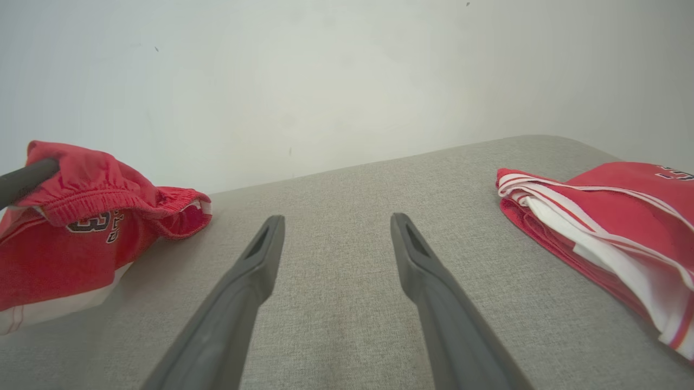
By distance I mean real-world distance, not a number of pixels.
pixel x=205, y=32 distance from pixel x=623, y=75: 83.0 cm
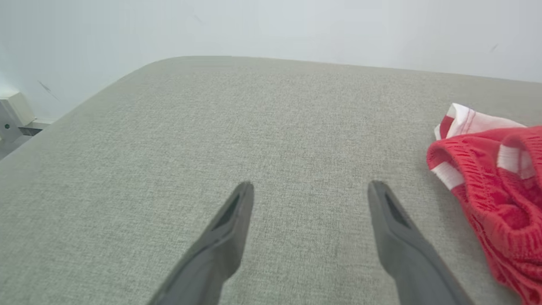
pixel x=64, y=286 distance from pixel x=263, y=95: 23.6 cm
